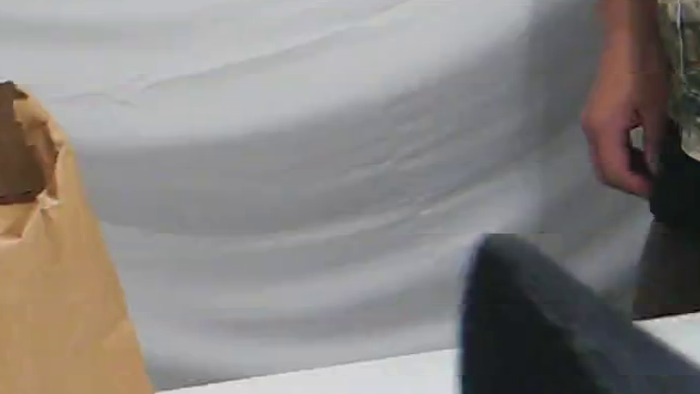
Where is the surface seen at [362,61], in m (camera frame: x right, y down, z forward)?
(0.013, -0.135, 0.991)

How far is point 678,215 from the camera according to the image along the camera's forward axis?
2.748 feet

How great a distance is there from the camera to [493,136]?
3.335ft

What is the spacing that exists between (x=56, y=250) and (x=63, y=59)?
26.78 inches

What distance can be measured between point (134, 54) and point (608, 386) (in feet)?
3.143

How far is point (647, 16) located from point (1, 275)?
0.558 meters

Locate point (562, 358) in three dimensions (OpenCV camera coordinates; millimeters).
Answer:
(19, 14, 95)

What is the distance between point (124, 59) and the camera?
100.1cm

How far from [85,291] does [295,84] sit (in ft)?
2.064

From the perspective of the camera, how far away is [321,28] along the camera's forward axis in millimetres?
979

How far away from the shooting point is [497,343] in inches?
4.36

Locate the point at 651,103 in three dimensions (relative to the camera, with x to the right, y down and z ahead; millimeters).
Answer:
(220, -71, 767)

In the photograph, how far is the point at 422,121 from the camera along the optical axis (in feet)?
3.322

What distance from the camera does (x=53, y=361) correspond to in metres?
0.369

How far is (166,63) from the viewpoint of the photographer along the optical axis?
1000 mm

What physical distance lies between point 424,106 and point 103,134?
334 millimetres

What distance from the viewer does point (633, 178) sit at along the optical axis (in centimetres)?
78.3
